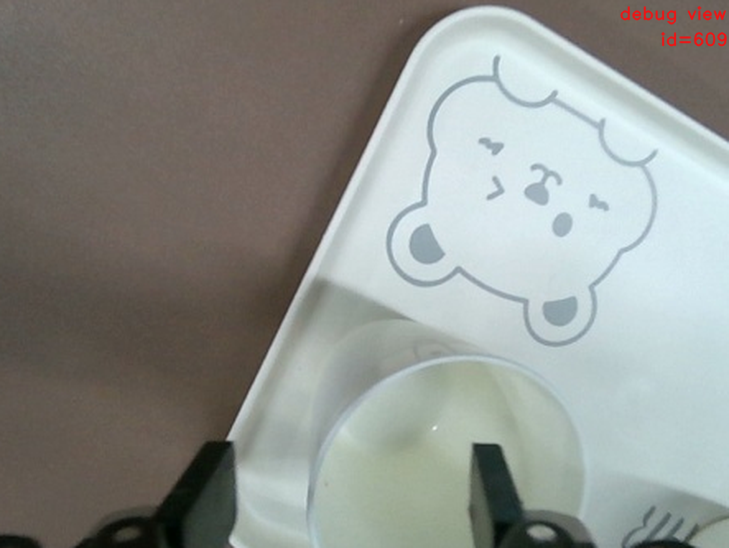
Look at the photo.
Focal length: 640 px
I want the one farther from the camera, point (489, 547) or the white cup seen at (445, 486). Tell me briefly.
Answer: The white cup seen at (445, 486), by depth.
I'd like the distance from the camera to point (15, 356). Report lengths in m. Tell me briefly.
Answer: Maybe 0.223 metres.
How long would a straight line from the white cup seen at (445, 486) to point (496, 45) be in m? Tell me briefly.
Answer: Roughly 0.162 metres in a straight line.
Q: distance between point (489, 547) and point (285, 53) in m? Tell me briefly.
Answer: Roughly 0.171 metres.
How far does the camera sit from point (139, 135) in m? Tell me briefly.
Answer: Approximately 0.219 metres.
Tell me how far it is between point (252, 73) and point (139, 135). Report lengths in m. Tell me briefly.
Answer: Roughly 0.044 metres in a straight line.
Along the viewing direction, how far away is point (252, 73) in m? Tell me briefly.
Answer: 0.222 metres.
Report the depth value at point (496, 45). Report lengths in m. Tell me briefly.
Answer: I'd say 0.230 metres.
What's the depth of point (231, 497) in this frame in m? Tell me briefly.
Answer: About 0.159 metres.
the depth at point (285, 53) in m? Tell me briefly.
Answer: Somewhere near 0.223 metres.
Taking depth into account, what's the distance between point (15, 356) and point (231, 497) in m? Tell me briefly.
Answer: About 0.111 metres.
